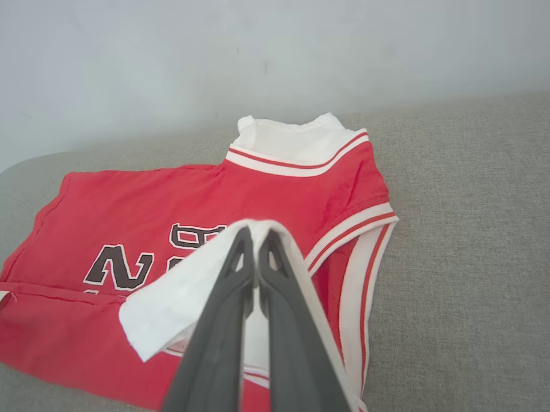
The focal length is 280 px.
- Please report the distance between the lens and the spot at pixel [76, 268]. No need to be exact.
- 29 cm.
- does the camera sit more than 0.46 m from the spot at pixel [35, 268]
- No.
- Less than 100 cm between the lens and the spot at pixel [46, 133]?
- Yes.
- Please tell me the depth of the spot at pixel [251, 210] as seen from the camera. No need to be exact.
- 27 cm.
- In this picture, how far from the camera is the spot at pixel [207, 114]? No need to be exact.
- 53 cm.
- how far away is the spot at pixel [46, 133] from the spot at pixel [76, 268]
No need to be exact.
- 53 cm.
